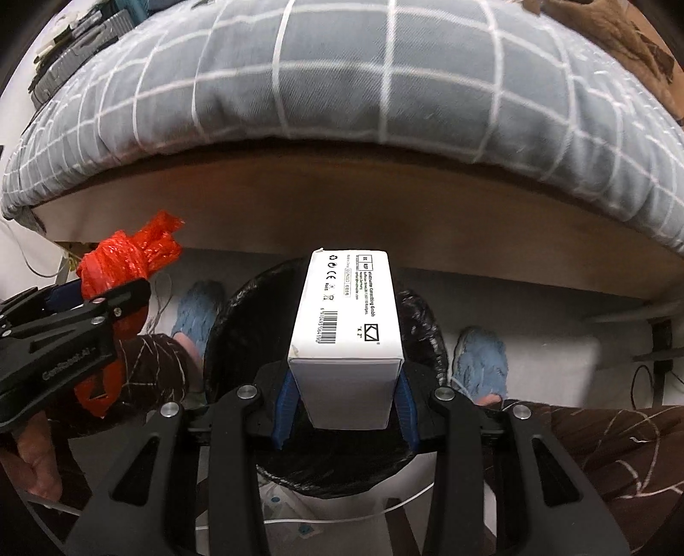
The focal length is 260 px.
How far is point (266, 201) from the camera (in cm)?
20.5
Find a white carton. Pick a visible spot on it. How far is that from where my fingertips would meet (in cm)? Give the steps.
Where the fingertips would meet: pixel (350, 351), depth ≈ 12.9 cm
White carton: pixel (348, 308), depth ≈ 10.3 cm
Forward = object depth - fingertip depth = 10.3 - 12.9 = -2.6 cm
Right of the fingertips ≈ -0.1 cm
Down from the fingertips ≈ -2.5 cm
Total distance = √(forward² + right² + down²) = √((-2.6)² + (-0.1)² + (-2.5)²) = 3.6 cm
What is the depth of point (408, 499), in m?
0.41
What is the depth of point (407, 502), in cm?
41.1
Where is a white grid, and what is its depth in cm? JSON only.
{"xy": [342, 72], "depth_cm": 8.7}
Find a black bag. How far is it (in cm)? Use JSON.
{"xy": [239, 325], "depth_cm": 31.4}
